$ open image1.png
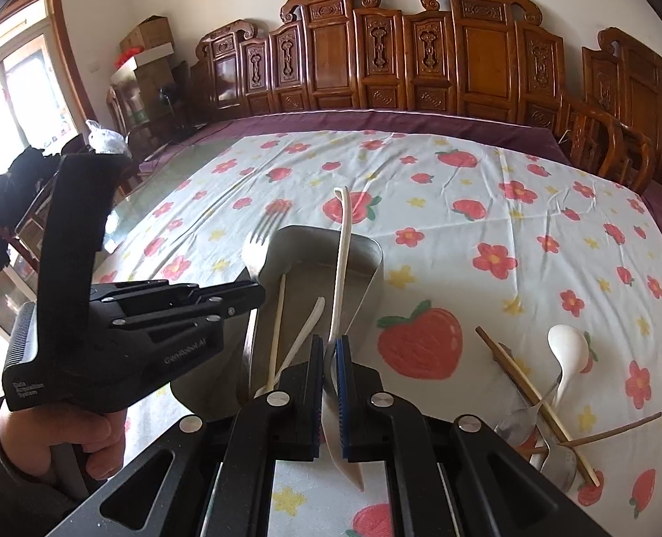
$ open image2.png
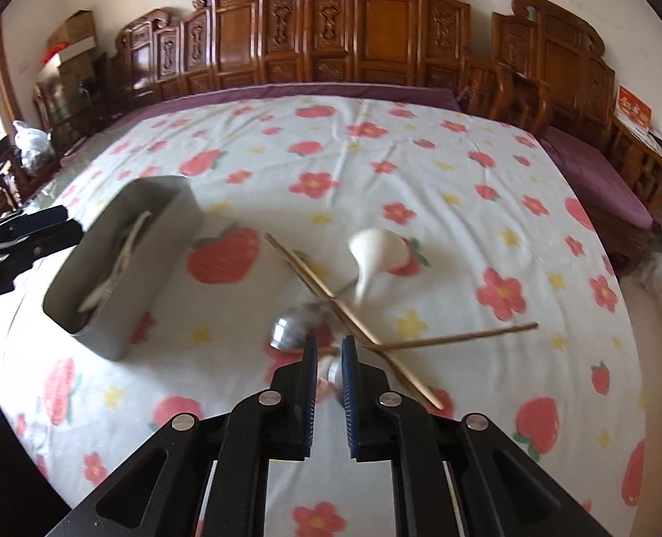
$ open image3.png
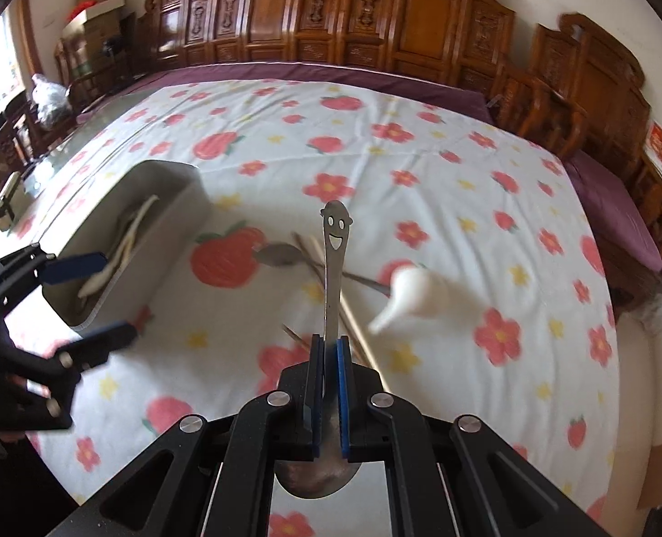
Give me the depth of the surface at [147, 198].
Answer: 30.5cm
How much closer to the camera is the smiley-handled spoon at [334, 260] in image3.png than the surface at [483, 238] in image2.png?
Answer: 13.0cm
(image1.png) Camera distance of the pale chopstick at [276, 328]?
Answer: 26.7cm
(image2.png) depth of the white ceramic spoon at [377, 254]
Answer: 22.9cm
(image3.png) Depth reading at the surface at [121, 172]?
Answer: 35.4cm
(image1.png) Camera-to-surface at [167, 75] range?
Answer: 132.9cm
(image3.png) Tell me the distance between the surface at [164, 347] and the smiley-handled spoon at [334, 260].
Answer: 17.8cm
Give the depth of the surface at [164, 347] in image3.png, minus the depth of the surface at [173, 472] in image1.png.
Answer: 16.4cm
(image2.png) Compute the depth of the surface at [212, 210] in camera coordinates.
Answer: 31.2cm
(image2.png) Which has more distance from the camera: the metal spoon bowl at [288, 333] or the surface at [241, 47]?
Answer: the surface at [241, 47]
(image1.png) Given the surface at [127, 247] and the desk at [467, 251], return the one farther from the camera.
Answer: the surface at [127, 247]
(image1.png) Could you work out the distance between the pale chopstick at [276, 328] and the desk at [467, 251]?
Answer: 23.0cm
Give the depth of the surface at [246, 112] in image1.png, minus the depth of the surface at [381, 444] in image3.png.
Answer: 135.0cm
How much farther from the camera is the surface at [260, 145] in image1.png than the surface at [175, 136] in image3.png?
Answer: 25.1cm
